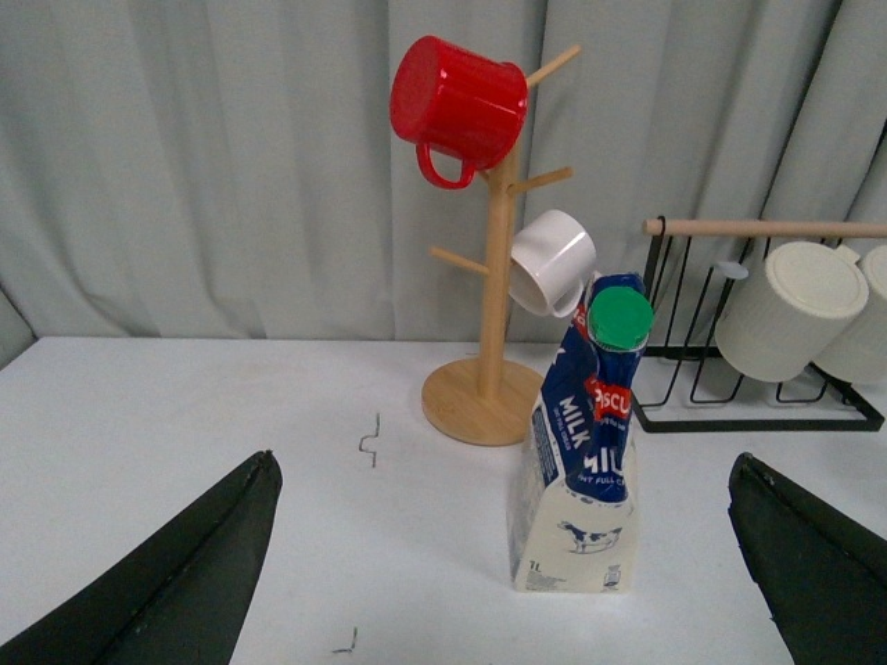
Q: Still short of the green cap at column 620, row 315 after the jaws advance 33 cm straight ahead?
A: No.
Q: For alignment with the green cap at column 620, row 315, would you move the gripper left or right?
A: Right.
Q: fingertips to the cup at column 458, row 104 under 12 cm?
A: No.
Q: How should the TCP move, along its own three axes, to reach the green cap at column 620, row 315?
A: Right by 7.8 cm, down by 5.4 cm, forward by 16.2 cm.
